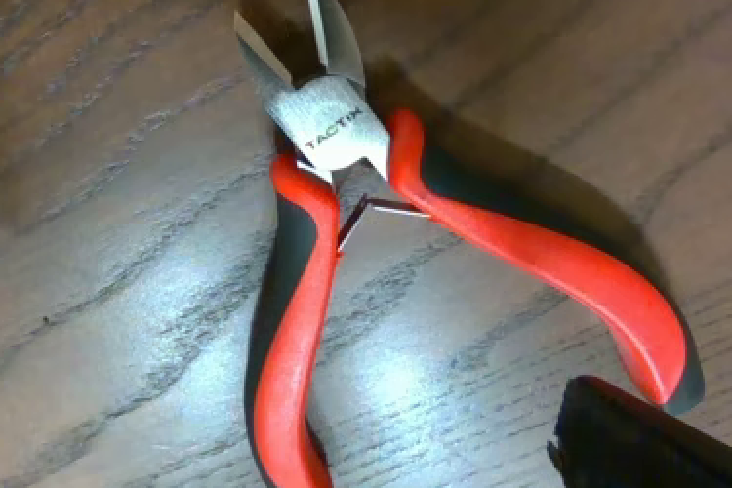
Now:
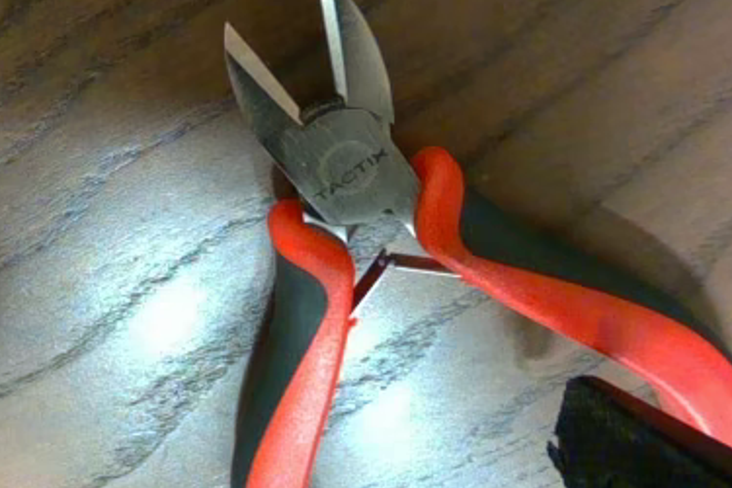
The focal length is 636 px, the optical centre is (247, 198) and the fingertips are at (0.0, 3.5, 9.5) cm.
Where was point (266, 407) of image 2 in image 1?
[268, 333]
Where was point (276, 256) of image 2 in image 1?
[277, 200]
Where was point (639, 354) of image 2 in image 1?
[588, 289]
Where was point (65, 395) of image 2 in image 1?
[107, 324]
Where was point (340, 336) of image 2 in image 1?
[329, 265]
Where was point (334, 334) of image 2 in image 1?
[324, 263]
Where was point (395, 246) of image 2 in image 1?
[376, 195]
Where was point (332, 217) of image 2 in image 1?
[319, 163]
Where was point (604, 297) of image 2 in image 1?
[554, 236]
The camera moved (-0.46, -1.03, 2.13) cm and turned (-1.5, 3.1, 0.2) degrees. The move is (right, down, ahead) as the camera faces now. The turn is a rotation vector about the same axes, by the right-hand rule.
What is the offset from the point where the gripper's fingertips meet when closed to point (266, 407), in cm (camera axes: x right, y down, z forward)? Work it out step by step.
Same point in image 1: (268, 333)
Lens distortion: small
With the camera's turn undone = (268, 333) rotated by (1.5, -3.1, -0.2) degrees = (234, 316)
Disparity in y = 316 - 407 = -91 px
Pixels from centre = 316 - 198 = 118 px
Depth = (focal length · move down - pixels from centre · move ahead) / disparity = (636 · (-1.03) - 118 · 2.13) / (-91) = (-655.08 - 251.34) / (-91) = -906.42 / (-91) = 10.0 cm
Right of the camera = (x - centre x) · depth / focal length = (266 - 247) · 10.0 / 636 = 0.3 cm
Down from the camera = (y - centre y) · depth / focal length = (407 - 198) · 10.0 / 636 = 3.3 cm
Offset = (right, down, depth) - fingertips = (0.3, 3.3, 10.0) - (0.0, 3.5, 9.5) = (0.3, -0.2, 0.5) cm
Is that point where the fingertips would close? maybe
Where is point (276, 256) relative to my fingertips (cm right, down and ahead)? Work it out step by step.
Same point in image 1: (277, 200)
Lens distortion: small
With the camera's turn undone = (277, 200) rotated by (1.5, -3.1, -0.2) degrees = (243, 183)
Disparity in y = 183 - 256 = -73 px
Pixels from centre = 183 - 198 = -15 px
Depth = (focal length · move down - pixels from centre · move ahead) / disparity = (636 · (-1.03) - (-15) · 2.13) / (-73) = (-655.08 - (-31.95)) / (-73) = -623.13 / (-73) = 8.5 cm
Right of the camera = (x - centre x) · depth / focal length = (276 - 247) · 8.5 / 636 = 0.4 cm
Down from the camera = (y - centre y) · depth / focal length = (256 - 198) · 8.5 / 636 = 0.8 cm
Offset = (right, down, depth) - fingertips = (0.4, 0.8, 8.5) - (0.0, 3.5, 9.5) = (0.4, -2.7, -1.0) cm
Is that point where the fingertips would close? no
